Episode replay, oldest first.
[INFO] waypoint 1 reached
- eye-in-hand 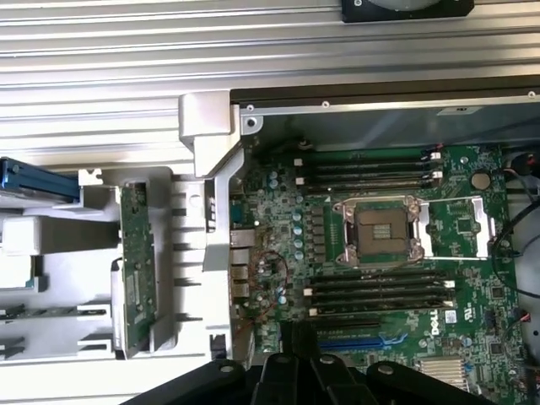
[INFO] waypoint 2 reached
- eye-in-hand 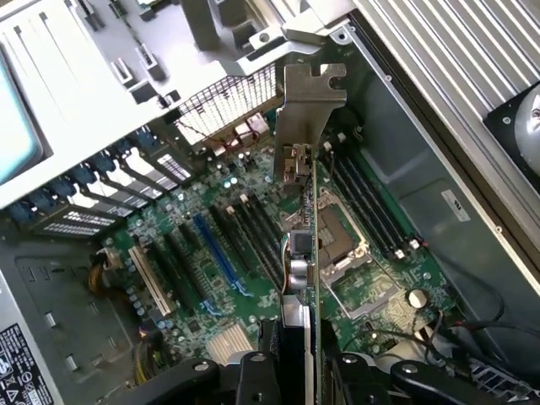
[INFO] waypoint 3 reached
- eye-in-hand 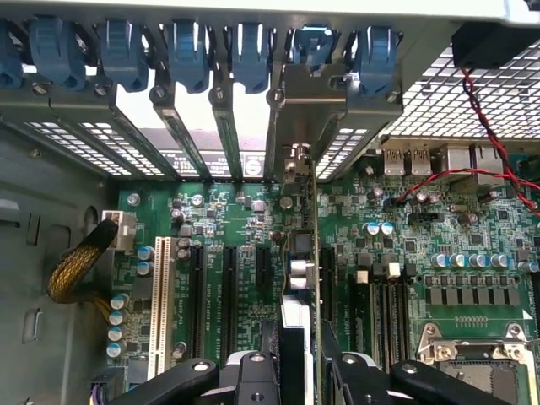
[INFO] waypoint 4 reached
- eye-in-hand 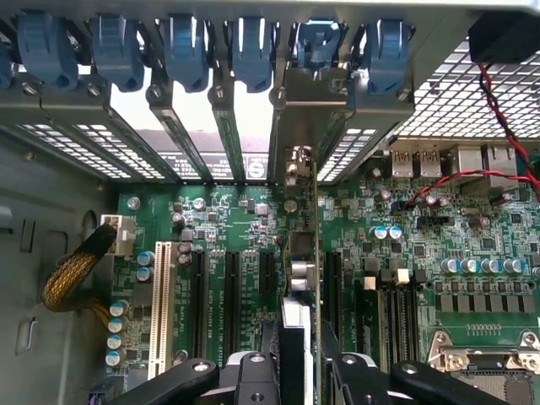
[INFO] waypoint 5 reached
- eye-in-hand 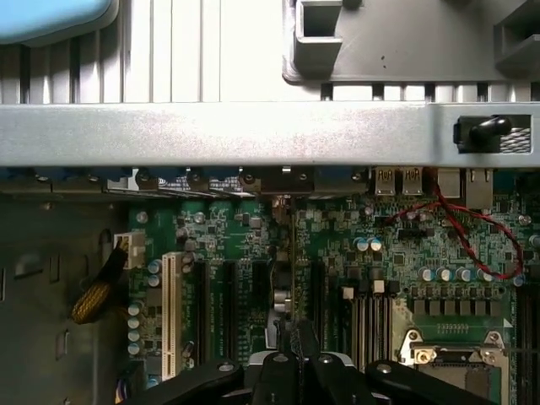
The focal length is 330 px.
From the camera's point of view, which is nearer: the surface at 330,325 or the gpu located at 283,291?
The gpu located at 283,291 is closer to the camera.
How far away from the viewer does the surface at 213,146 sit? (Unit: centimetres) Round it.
Maybe 9 centimeters.
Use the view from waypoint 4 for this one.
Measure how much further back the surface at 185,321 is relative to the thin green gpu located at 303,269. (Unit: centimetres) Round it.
Roughly 5 centimeters.
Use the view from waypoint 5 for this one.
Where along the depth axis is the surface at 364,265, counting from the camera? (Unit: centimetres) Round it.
23 centimeters.
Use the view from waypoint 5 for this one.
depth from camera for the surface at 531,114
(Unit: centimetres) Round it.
Roughly 8 centimeters.
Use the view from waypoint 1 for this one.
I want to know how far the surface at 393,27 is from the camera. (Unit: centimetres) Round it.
The surface at 393,27 sits about 40 centimeters away.
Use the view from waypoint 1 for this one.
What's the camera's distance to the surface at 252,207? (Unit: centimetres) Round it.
Approximately 36 centimeters.
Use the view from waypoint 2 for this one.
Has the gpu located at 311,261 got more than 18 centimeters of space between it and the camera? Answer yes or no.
No.
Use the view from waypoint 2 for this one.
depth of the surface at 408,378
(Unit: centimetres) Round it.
The camera is 9 centimeters from the surface at 408,378.
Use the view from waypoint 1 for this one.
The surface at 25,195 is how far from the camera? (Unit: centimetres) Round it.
Roughly 29 centimeters.
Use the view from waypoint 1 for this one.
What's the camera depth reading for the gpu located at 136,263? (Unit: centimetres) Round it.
Maybe 32 centimeters.
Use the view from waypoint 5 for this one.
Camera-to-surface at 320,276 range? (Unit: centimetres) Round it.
It's about 23 centimeters away.
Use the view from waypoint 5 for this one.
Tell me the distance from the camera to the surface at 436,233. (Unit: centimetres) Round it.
It's 23 centimeters away.
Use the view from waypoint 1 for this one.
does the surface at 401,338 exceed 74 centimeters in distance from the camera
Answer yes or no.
No.
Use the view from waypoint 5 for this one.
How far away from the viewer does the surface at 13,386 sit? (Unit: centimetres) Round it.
Depth: 15 centimeters.
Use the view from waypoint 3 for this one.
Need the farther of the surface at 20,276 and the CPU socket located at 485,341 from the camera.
It's the CPU socket located at 485,341.
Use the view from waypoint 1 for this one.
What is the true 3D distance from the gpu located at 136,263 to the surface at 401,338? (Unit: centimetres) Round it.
28 centimeters or so.
